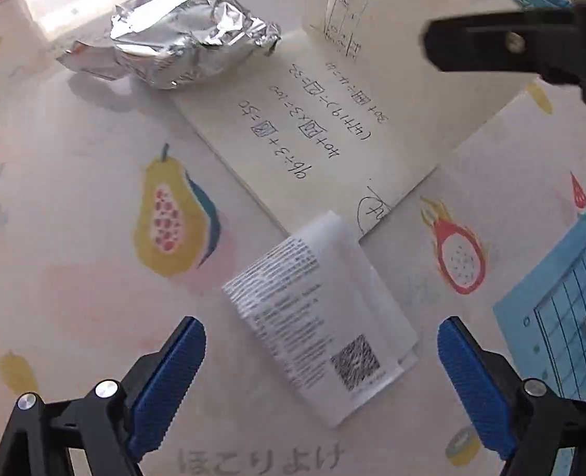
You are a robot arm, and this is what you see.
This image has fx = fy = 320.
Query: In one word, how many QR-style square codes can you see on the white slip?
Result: One
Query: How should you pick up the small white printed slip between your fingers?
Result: Grip it gently by its edges so that it doesn't crease or tear.
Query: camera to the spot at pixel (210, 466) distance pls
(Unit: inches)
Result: 4.6 inches
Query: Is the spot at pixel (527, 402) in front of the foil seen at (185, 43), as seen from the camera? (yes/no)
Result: yes
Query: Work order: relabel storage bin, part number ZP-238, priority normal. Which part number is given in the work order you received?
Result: ZP-238
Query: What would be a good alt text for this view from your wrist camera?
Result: A robot gripper hovers over a small white printed label on a fruit-patterned surface, near a handwritten sheet and crumpled foil.
